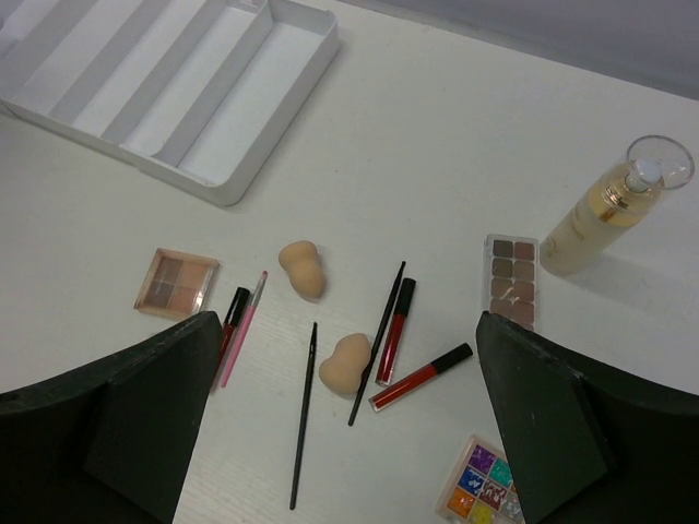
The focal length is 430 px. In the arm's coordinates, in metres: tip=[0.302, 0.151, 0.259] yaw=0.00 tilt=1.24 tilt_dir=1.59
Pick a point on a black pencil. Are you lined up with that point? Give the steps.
Black pencil: at (314, 335)
Spot straight below the gripper: (366, 389)
Error right in the picture ≈ -0.049 m
Error up in the picture ≈ 0.049 m
Picture right, in the arm's axes = (cos(yaw), sin(yaw)) = (cos(0.00), sin(0.00)) = (1.000, 0.000)
Picture up, in the arm's axes = (-sin(yaw), cos(yaw)) = (0.000, 1.000)
Move = error right × picture right + error up × picture up = -0.049 × (1.000, 0.000) + 0.049 × (0.000, 1.000) = (-0.049, 0.049) m
Goal = tip + move = (0.302, 0.151) + (-0.049, 0.049) = (0.253, 0.200) m
Length of the move = √((-0.049)² + 0.049²) = 0.069 m
Lined up (within 0.02 m)? 0.069 ≥ 0.02, so no
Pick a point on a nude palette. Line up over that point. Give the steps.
Nude palette: at (510, 257)
Spot straight below the gripper: (366, 389)
Error right in the picture ≈ 0.143 m
Error up in the picture ≈ 0.123 m
Picture right, in the arm's axes = (cos(yaw), sin(yaw)) = (cos(0.00), sin(0.00)) = (1.000, 0.000)
Picture up, in the arm's axes = (-sin(yaw), cos(yaw)) = (0.000, 1.000)
Move = error right × picture right + error up × picture up = 0.143 × (1.000, 0.000) + 0.123 × (0.000, 1.000) = (0.143, 0.123) m
Goal = tip + move = (0.302, 0.151) + (0.143, 0.123) = (0.445, 0.274) m
Length of the move = √(0.143² + 0.123²) = 0.189 m
Lined up already (within 0.02 m)? 0.189 ≥ 0.02, so no
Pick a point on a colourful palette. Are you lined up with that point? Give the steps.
Colourful palette: at (478, 496)
Spot straight below the gripper: (366, 389)
Error right in the picture ≈ 0.090 m
Error up in the picture ≈ -0.086 m
Picture right, in the arm's axes = (cos(yaw), sin(yaw)) = (cos(0.00), sin(0.00)) = (1.000, 0.000)
Picture up, in the arm's axes = (-sin(yaw), cos(yaw)) = (0.000, 1.000)
Move = error right × picture right + error up × picture up = 0.090 × (1.000, 0.000) + (-0.086) × (0.000, 1.000) = (0.090, -0.086) m
Goal = tip + move = (0.302, 0.151) + (0.090, -0.086) = (0.392, 0.065) m
Length of the move = √(0.090² + (-0.086)²) = 0.124 m
Lined up (within 0.02 m)? 0.124 ≥ 0.02, so no
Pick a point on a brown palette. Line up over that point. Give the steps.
Brown palette: at (178, 278)
Spot straight below the gripper: (366, 389)
Error right in the picture ≈ -0.189 m
Error up in the picture ≈ 0.107 m
Picture right, in the arm's axes = (cos(yaw), sin(yaw)) = (cos(0.00), sin(0.00)) = (1.000, 0.000)
Picture up, in the arm's axes = (-sin(yaw), cos(yaw)) = (0.000, 1.000)
Move = error right × picture right + error up × picture up = -0.189 × (1.000, 0.000) + 0.107 × (0.000, 1.000) = (-0.189, 0.107) m
Goal = tip + move = (0.302, 0.151) + (-0.189, 0.107) = (0.113, 0.258) m
Length of the move = √((-0.189)² + 0.107²) = 0.217 m
Lined up already (within 0.02 m)? 0.217 ≥ 0.02, so no
